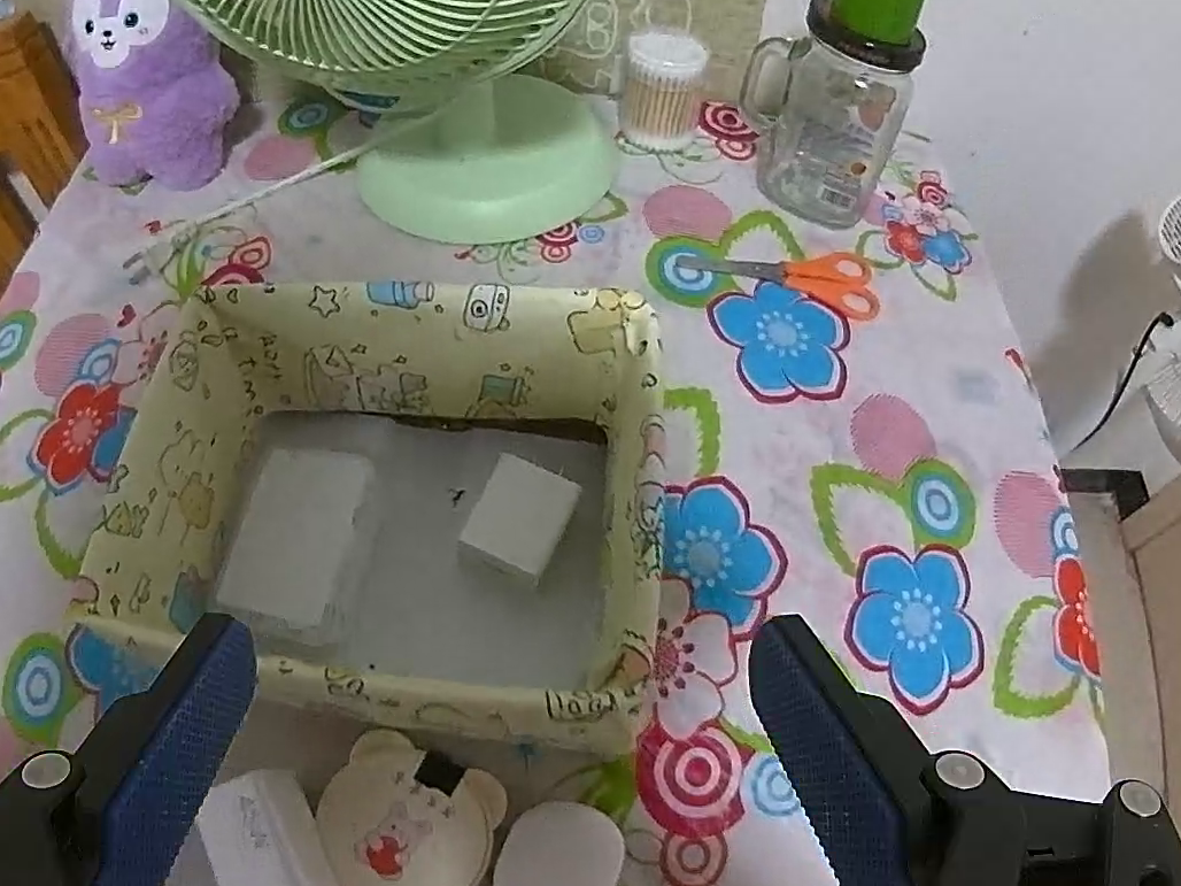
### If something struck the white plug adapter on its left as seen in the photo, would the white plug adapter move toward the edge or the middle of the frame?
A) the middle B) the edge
A)

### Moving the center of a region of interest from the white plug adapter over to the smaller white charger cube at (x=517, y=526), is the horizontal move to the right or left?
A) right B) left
A)

